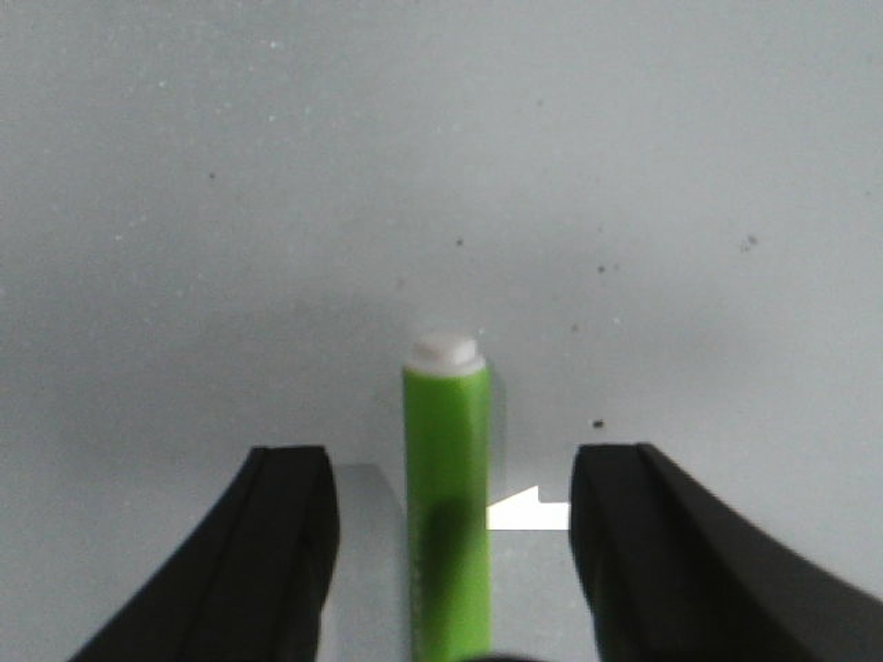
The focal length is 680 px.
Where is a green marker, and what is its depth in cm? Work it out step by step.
Position in the image: (446, 375)
Endpoints: (407, 497), (486, 497)
Size in the image = 486 - 407 = 79 px
Physical size: about 1.5 cm
Depth = focal length * physical size / size in the image = 680 * 1.5 / 79 = 12.9 cm
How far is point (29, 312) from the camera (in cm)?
12.8
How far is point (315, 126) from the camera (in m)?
0.125
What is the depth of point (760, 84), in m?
0.127
